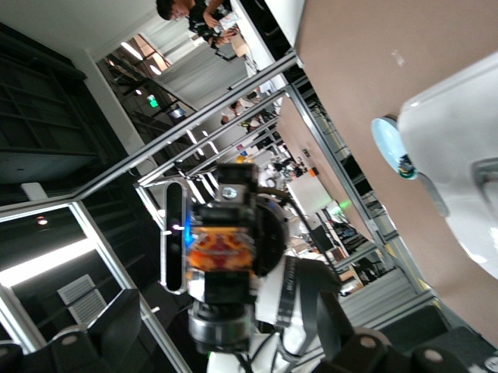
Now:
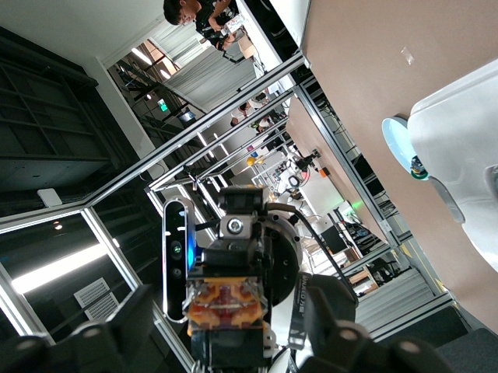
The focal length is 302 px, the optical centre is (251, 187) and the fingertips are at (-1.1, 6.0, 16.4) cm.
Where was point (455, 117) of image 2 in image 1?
[443, 115]
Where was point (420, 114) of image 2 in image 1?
[411, 112]
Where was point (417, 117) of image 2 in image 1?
[407, 115]
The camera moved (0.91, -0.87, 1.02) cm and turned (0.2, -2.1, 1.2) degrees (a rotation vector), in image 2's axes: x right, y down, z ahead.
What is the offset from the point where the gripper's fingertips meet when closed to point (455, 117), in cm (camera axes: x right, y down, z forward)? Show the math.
Same point in image 1: (443, 115)
Lens distortion: small
With the camera's turn undone = (443, 115) rotated by (-0.2, 2.1, -1.2) degrees = (457, 110)
Shift in y = 110 - 117 = -7 px, too small to triangulate
Depth by eye ≈ 25.0 cm
Right of the camera ≈ 17.1 cm
Down from the camera ≈ -5.9 cm
Offset = (right, down, depth) - fingertips = (17.1, -5.9, 25.0) - (-1.1, 6.0, 16.4) = (18.2, -11.9, 8.6) cm
Between the fingers? no
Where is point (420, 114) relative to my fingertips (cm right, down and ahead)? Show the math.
Same point in image 1: (411, 112)
Lens distortion: small
With the camera's turn undone = (411, 112) rotated by (-0.2, 2.1, -1.2) degrees = (424, 108)
Shift in y = 108 - 114 = -6 px, too small to triangulate
Depth by eye ≈ 30.0 cm
Right of the camera ≈ 17.0 cm
Down from the camera ≈ -7.4 cm
Offset = (right, down, depth) - fingertips = (17.0, -7.4, 30.0) - (-1.1, 6.0, 16.4) = (18.1, -13.4, 13.6) cm
Between the fingers? no
